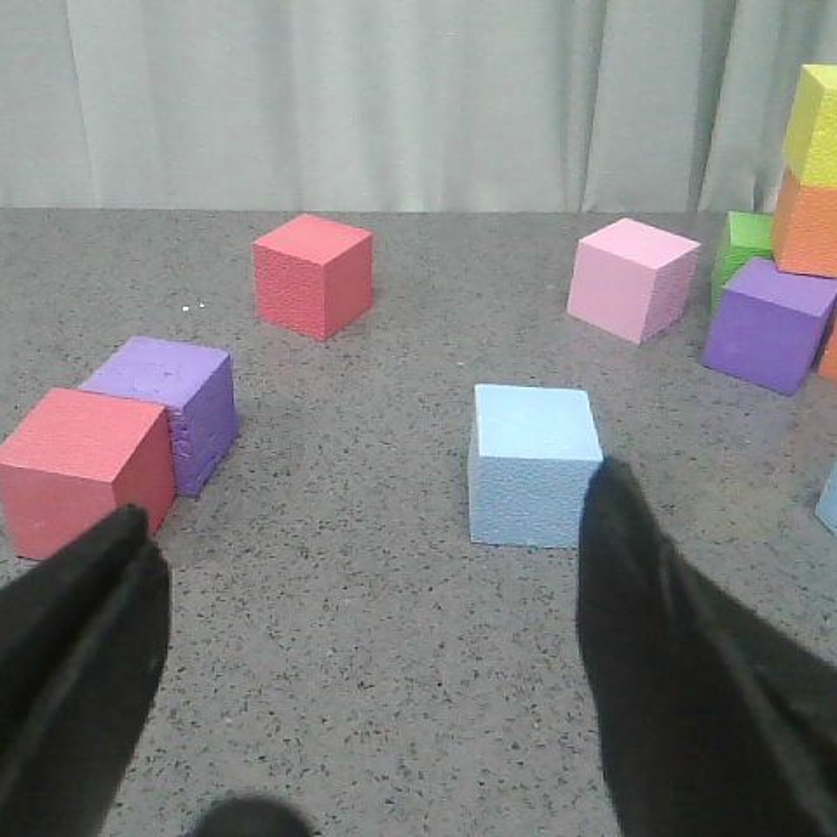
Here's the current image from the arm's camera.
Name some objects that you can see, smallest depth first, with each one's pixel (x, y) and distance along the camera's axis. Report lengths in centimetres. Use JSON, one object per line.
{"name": "light blue cube", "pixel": [534, 452], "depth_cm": 41.1}
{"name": "purple cube", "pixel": [194, 384], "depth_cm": 44.9}
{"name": "pink cube", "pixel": [314, 274], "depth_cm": 57.5}
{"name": "pink cube", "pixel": [632, 279], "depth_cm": 58.8}
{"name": "green cube", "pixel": [747, 236], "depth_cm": 61.9}

